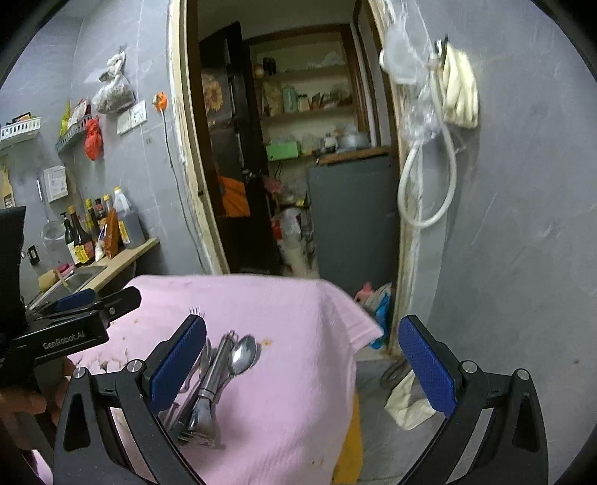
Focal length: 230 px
The rag located at (404, 401) appears at a camera distance of 71.9 centimetres.
The camera sees the spot at (390, 330) at a depth of 99.4 centimetres.
Seen from the camera, the spot at (347, 199) lies at a depth of 100.5 centimetres.
Between the spot at (160, 84) and the spot at (285, 250), the nearer to the camera turns out to be the spot at (160, 84).
The camera is separated from the spot at (332, 346) by 30.6 centimetres.
The camera's distance to the spot at (161, 370) comes out to 6.3 centimetres.
